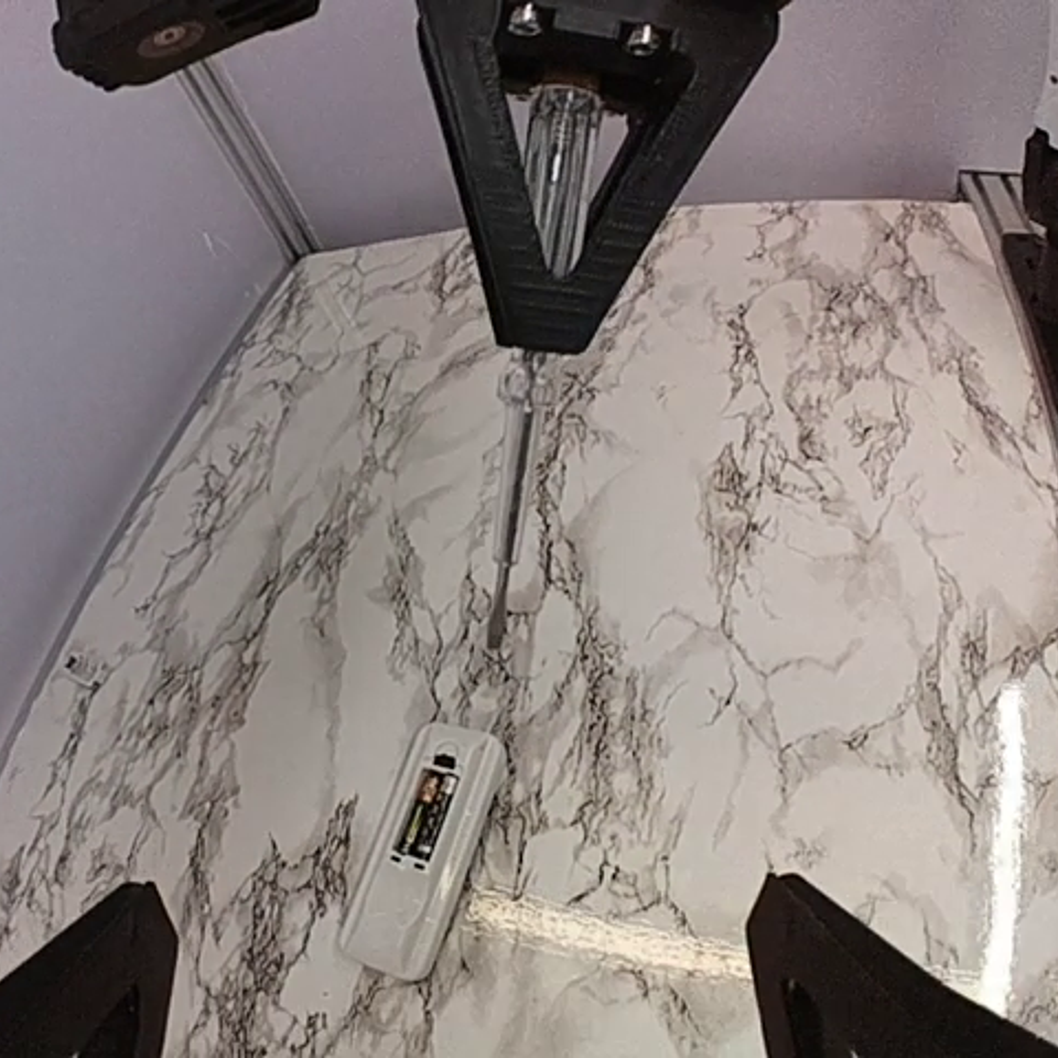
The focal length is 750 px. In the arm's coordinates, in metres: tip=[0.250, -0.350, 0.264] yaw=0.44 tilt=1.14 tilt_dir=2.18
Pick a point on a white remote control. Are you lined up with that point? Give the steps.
White remote control: pixel (455, 765)
Going straight down, the gripper lands at: (656, 1008)
Error right in the picture ≈ -0.085 m
Error up in the picture ≈ 0.127 m
Picture right, in the arm's axes = (cos(yaw), sin(yaw)) = (cos(0.44), sin(0.44)) = (0.905, 0.426)
Picture up, in the arm's axes = (-sin(yaw), cos(yaw)) = (-0.426, 0.905)
Move = error right · picture right + error up · picture up = -0.085 · (0.905, 0.426) + 0.127 · (-0.426, 0.905) = (-0.131, 0.079) m
Target = tip + move = (0.250, -0.350) + (-0.131, 0.079) = (0.119, -0.271) m
Distance to move = √((-0.131)² + 0.079²) = 0.153 m
Lined up (within 0.02 m)? 0.153 ≥ 0.02, so no
